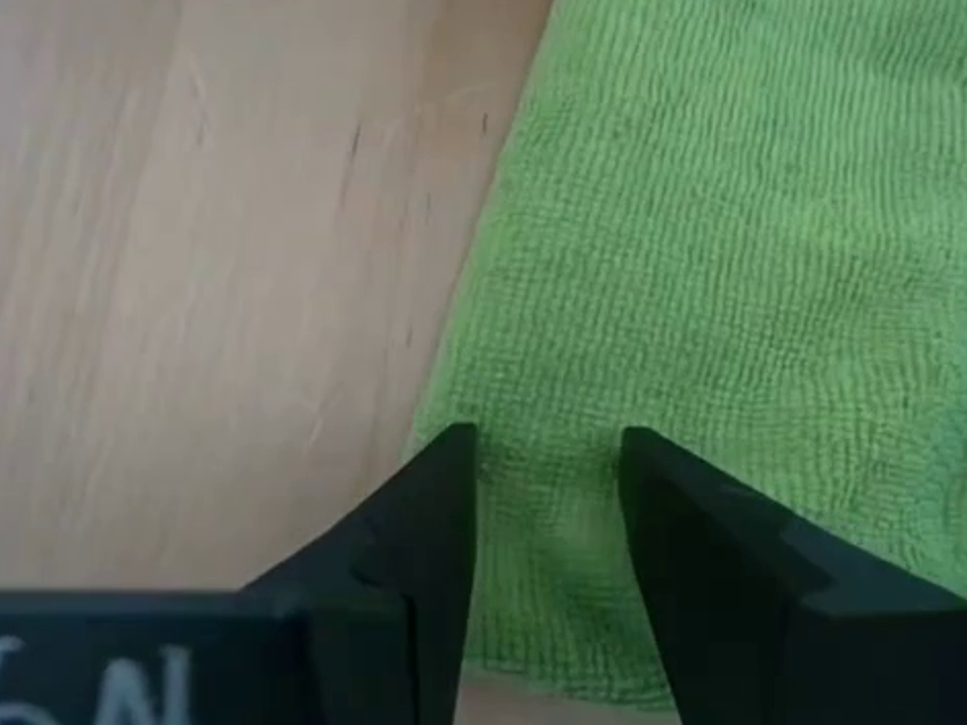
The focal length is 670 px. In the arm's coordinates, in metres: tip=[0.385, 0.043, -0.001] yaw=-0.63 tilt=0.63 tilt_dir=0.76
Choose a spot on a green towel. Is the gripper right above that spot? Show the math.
Green towel: pixel (800, 267)
Where the gripper would land: (541, 472)
Gap right in the picture: about 0.048 m
Gap up in the picture: about 0.038 m
Picture right, in the arm's axes = (cos(yaw), sin(yaw)) = (cos(-0.63), sin(-0.63)) = (0.808, -0.589)
Picture up, in the arm's axes = (-sin(yaw), cos(yaw)) = (0.589, 0.808)
Move = gap right * picture right + gap up * picture up = 0.048 * (0.808, -0.589) + 0.038 * (0.589, 0.808) = (0.061, 0.002) m
Target = tip + move = (0.385, 0.043) + (0.061, 0.002) = (0.446, 0.045) m
Length of the move = sqrt(0.061^2 + 0.002^2) = 0.061 m
Lined up (within 0.02 m)? 0.061 >= 0.02, so no
